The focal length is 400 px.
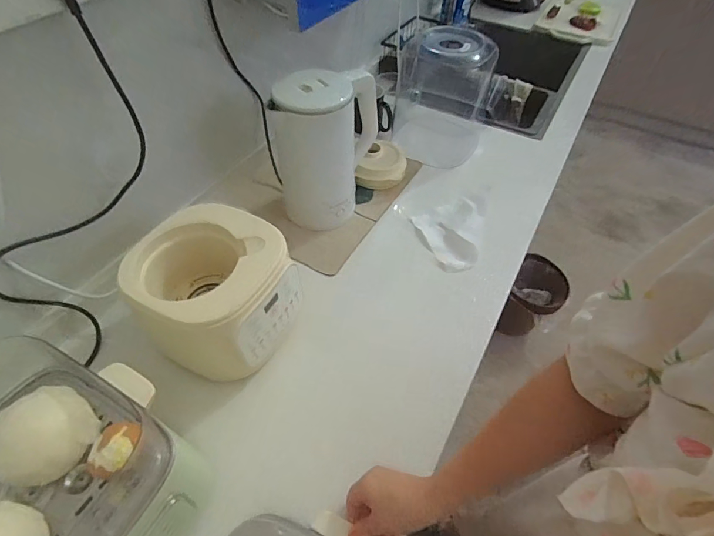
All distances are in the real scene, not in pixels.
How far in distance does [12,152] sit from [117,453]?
0.376 m

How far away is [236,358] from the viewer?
0.537m

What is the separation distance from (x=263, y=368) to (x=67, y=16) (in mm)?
493

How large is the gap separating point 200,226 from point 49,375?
0.253 meters

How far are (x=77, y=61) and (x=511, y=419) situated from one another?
62.3 centimetres

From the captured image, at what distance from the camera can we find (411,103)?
1.062 meters

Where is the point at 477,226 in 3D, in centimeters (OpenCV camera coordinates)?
(23.7, -8.2, 79.1)

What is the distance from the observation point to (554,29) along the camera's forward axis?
1437 millimetres

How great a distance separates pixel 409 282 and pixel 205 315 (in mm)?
356

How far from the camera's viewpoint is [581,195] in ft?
6.996

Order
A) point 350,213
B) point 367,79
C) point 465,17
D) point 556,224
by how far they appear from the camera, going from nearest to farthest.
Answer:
point 367,79, point 350,213, point 465,17, point 556,224

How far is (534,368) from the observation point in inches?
54.13

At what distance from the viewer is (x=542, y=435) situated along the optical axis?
1.275 ft

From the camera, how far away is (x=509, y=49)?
1.373m

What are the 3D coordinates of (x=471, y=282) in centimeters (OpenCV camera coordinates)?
(20.6, 2.7, 71.9)

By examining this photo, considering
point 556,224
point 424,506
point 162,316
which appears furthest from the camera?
point 556,224

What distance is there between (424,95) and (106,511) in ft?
3.397

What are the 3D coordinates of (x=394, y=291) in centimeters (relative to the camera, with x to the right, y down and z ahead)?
(6.6, 4.1, 69.5)

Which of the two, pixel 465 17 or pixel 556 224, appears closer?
pixel 465 17

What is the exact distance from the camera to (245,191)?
858 mm

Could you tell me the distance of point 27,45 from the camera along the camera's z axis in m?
0.429

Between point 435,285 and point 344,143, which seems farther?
point 344,143

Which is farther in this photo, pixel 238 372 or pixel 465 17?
pixel 465 17
